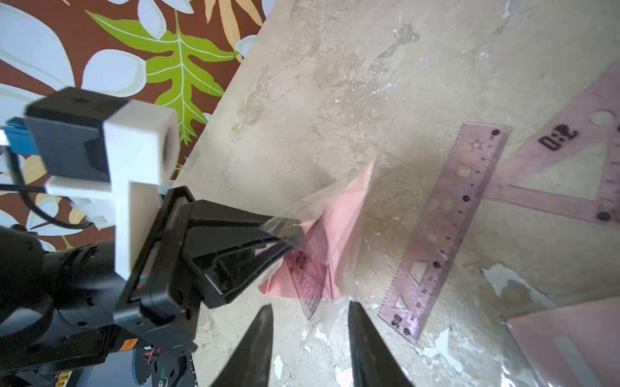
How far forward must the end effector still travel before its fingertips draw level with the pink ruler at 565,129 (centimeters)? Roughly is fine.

About 8 centimeters, forward only.

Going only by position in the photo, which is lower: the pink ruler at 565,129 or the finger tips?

The finger tips are lower in the photo.

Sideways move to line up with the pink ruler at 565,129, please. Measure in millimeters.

161 millimeters to the right to line up with the pink ruler at 565,129.

